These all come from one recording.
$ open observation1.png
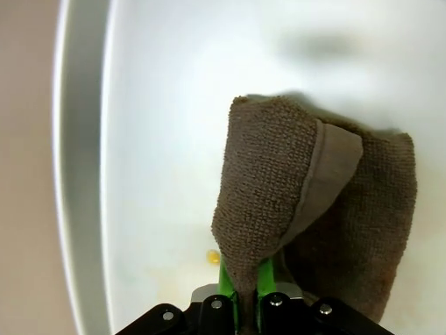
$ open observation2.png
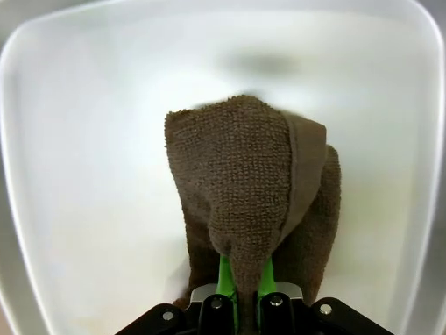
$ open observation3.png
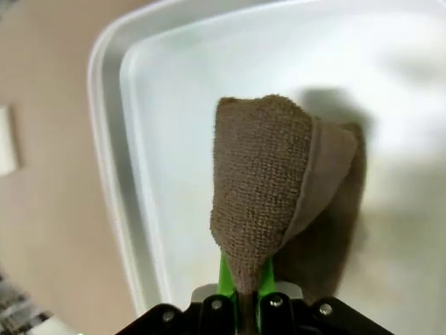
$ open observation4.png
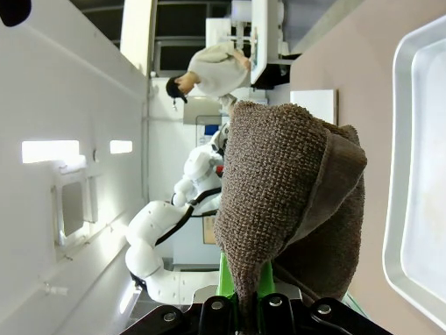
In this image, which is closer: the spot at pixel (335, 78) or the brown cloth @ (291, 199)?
The brown cloth @ (291, 199).
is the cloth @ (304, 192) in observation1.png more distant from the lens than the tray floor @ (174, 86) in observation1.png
No.
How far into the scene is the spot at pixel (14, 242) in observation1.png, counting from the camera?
Around 244 mm.
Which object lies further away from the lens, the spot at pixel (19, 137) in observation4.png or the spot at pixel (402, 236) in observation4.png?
The spot at pixel (19, 137) in observation4.png.
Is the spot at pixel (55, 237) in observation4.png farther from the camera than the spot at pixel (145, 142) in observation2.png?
Yes.
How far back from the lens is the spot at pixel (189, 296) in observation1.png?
Around 200 mm.
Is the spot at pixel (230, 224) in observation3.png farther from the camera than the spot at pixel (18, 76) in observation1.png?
No.
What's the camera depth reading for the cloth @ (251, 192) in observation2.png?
Around 117 mm.
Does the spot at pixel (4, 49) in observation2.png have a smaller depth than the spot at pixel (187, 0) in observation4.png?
Yes.
